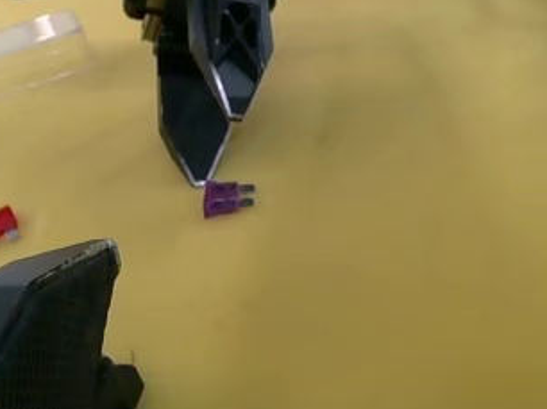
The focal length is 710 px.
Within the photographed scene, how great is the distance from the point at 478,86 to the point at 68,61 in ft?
0.73

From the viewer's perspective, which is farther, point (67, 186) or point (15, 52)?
point (15, 52)

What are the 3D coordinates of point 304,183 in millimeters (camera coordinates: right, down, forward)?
(12, -8, 263)

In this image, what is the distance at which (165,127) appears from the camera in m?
0.28

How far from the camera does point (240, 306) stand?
21.8cm

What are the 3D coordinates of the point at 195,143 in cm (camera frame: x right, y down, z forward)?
(-3.1, -2.4, 28.1)

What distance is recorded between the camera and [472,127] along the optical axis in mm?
275

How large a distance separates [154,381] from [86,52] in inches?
9.94

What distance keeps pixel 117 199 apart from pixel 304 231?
8.1cm

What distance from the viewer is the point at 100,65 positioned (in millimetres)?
384

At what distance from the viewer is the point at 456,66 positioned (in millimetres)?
318

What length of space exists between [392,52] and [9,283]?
28.8 centimetres

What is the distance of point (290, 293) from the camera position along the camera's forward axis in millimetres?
218

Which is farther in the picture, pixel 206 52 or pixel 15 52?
pixel 15 52

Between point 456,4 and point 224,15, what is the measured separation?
0.17 metres

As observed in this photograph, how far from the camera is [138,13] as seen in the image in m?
0.30

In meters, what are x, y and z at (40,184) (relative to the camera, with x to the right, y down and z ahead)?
(-0.097, -0.008, 0.295)

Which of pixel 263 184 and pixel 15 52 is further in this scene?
pixel 15 52

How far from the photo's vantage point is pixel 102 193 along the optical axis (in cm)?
28.1

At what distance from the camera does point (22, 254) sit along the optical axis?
0.851ft
